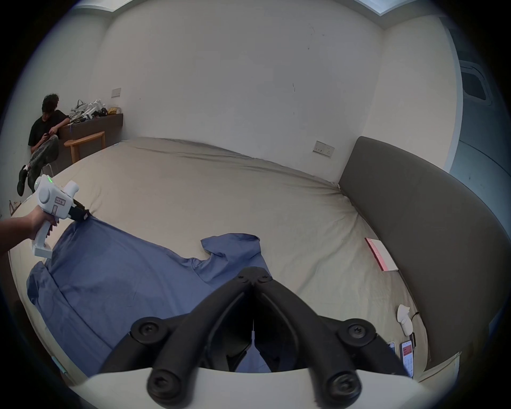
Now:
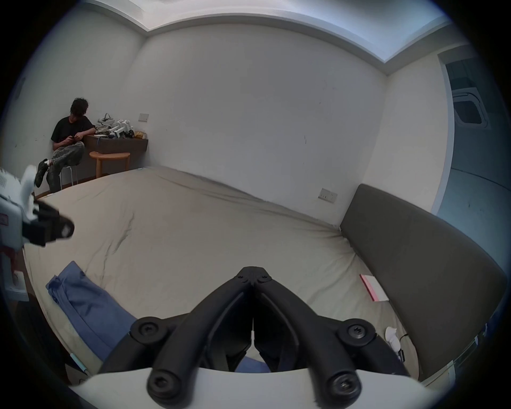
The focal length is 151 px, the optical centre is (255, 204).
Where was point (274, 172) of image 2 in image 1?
[260, 125]
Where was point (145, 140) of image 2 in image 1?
[120, 115]
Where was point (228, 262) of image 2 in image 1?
[201, 230]
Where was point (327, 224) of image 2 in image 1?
[324, 181]
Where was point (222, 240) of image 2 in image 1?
[196, 203]
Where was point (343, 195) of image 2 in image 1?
[341, 149]
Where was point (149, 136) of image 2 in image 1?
[124, 110]
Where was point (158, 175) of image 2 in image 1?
[133, 146]
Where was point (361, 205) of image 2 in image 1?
[361, 160]
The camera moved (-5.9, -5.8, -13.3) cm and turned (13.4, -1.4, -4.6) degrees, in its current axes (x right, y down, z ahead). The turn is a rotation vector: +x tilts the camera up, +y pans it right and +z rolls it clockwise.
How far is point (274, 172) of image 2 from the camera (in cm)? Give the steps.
Match in image 1: (260, 125)
Lens distortion: too large to triangulate
Depth by eye ≈ 132.1 cm
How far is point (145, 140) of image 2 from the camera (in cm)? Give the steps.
Match in image 1: (120, 115)
Lens distortion: too large to triangulate
Depth by eye ≈ 131.8 cm
